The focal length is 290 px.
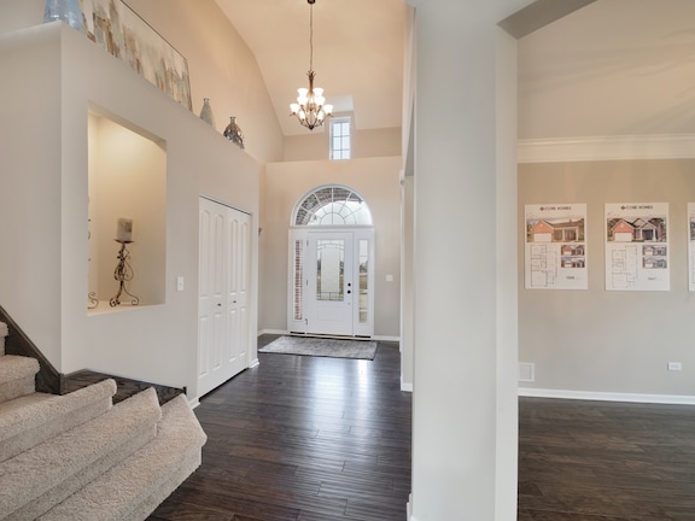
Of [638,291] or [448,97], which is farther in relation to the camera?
[638,291]

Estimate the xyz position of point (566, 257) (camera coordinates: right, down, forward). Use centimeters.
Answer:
(241, -3, 315)

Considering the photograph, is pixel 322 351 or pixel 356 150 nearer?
pixel 322 351

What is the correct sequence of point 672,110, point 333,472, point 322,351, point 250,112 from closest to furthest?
point 333,472 → point 672,110 → point 322,351 → point 250,112

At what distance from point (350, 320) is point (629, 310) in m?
4.08

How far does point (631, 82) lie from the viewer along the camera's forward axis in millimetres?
2401

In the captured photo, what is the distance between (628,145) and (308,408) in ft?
14.2

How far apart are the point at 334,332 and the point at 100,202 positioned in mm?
4169

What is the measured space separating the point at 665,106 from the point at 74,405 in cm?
516

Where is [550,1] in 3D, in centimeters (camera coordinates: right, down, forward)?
(80, -101, 111)

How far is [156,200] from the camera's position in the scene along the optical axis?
8.92ft

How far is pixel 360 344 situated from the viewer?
5.37m

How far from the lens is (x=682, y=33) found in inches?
78.9

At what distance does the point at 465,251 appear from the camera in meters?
1.34

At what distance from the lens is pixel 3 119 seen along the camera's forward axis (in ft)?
6.61

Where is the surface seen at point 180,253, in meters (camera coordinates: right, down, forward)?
(-1.63, -0.07, 2.90)

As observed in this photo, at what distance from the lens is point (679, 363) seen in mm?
2986

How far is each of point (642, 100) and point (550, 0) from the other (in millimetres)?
2422

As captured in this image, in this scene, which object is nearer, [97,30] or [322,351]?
[97,30]

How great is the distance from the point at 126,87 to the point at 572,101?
3864mm

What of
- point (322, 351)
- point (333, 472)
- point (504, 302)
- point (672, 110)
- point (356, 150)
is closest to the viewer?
point (504, 302)

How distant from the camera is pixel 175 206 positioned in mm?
2813

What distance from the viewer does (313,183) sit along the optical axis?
19.8 ft
